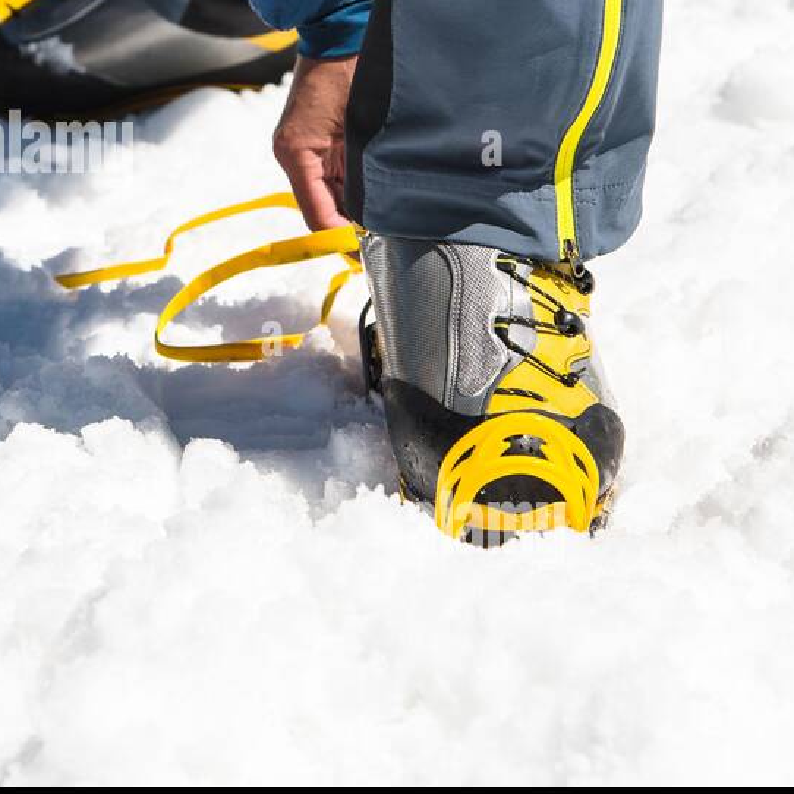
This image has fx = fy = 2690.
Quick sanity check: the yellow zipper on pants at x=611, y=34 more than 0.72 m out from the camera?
Yes
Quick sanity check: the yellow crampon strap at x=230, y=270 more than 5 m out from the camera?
No
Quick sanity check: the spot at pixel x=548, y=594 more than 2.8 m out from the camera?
No
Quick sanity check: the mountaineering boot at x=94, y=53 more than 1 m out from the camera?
Yes
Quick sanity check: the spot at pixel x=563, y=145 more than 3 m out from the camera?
No
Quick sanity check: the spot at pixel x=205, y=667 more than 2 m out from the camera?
No
